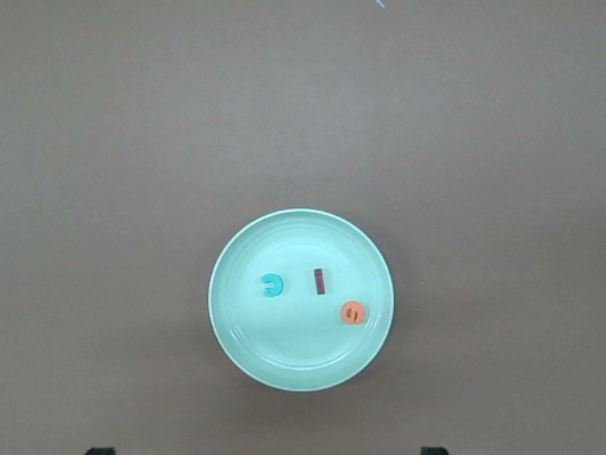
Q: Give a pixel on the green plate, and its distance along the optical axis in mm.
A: [273, 352], 561 millimeters
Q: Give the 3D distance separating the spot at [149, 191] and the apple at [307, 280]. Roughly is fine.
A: I don't see any apple in this image.
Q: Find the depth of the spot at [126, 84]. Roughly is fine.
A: 560 millimeters.
